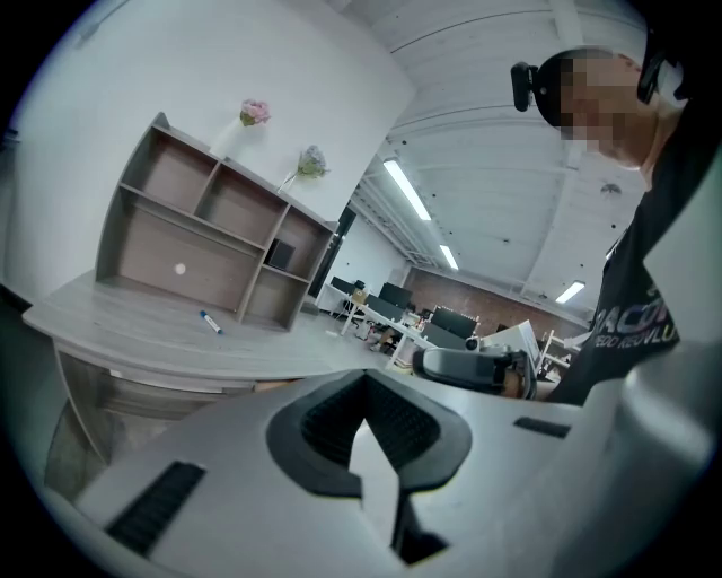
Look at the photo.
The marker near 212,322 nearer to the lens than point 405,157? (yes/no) yes
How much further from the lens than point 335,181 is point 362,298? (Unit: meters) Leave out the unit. 1.98
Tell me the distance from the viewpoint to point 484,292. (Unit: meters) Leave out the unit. 3.52
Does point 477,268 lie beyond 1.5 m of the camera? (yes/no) yes
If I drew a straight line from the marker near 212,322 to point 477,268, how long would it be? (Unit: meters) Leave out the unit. 4.26
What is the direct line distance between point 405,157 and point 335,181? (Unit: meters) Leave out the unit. 1.42
